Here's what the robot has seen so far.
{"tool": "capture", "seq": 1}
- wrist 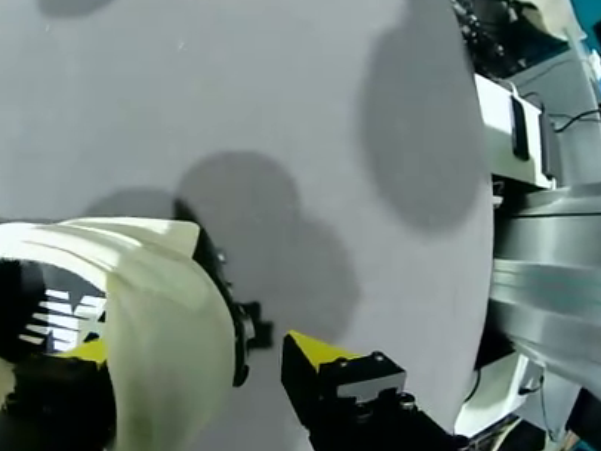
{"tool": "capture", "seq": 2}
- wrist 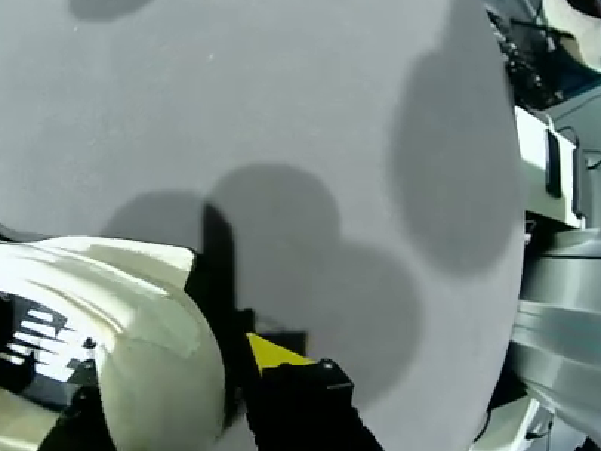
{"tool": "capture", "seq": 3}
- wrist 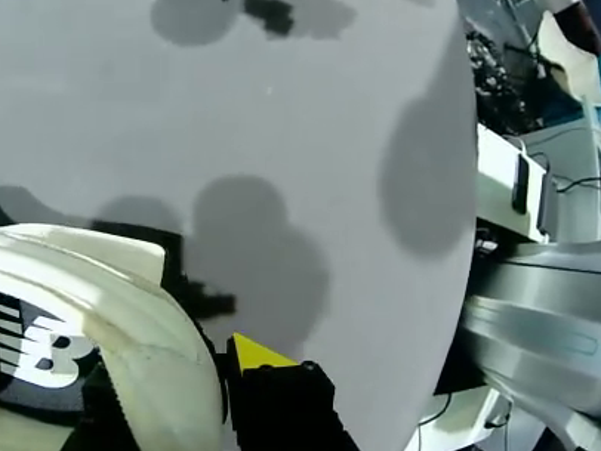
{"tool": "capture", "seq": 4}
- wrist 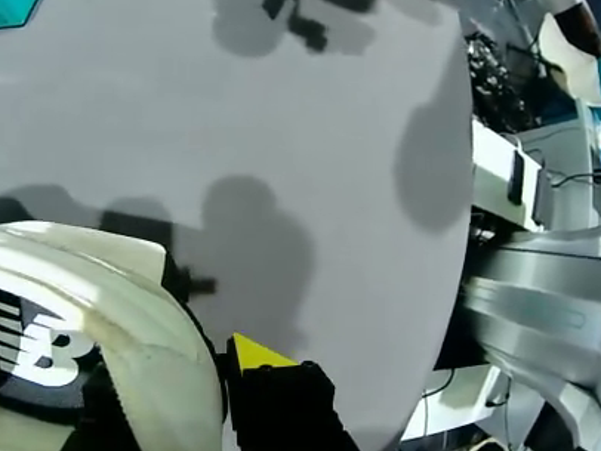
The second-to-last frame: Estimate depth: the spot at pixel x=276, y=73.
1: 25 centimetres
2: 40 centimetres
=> 1
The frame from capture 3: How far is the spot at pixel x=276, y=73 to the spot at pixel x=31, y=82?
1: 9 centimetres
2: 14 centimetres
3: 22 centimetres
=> 3
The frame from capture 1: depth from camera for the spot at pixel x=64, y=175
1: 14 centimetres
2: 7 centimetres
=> 1
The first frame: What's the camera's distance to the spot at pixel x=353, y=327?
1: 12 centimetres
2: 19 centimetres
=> 2
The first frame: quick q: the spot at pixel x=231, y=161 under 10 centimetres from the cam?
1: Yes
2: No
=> 2
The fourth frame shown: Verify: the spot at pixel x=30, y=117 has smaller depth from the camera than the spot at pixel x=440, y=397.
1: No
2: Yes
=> 2
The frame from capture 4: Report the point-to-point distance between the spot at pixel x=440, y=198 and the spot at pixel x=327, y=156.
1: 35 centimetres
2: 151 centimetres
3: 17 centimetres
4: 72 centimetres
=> 3
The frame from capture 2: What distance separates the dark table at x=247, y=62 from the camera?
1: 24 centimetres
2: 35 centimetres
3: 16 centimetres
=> 3
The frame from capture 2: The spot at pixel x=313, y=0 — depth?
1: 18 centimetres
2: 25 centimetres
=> 1
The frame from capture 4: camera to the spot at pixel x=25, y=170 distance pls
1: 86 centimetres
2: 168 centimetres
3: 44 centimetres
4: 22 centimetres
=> 4
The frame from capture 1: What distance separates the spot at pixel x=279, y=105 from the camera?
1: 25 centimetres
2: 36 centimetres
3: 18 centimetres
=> 3
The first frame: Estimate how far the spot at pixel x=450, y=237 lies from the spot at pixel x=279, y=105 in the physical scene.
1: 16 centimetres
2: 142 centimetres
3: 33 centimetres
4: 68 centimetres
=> 1
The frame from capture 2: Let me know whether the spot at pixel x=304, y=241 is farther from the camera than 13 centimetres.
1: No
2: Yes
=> 2
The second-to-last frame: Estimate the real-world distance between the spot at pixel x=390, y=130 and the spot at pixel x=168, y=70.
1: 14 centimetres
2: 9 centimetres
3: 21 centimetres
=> 3
